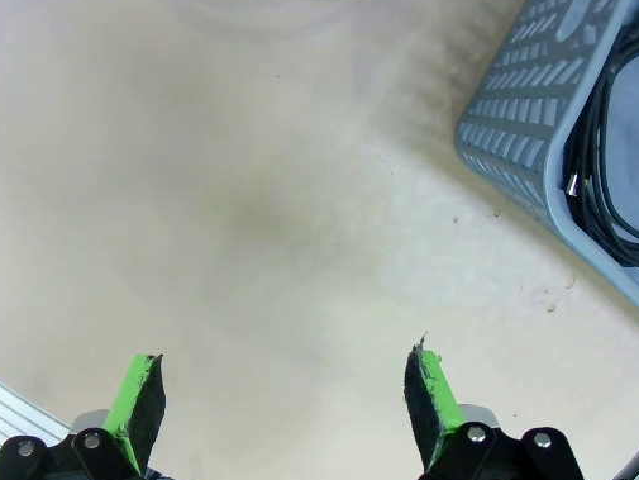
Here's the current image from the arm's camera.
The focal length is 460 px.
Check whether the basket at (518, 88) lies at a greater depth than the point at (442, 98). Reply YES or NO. NO
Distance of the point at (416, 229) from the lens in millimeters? roughly 261mm
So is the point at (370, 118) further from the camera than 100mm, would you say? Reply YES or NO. YES
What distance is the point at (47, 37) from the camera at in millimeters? roughly 218mm
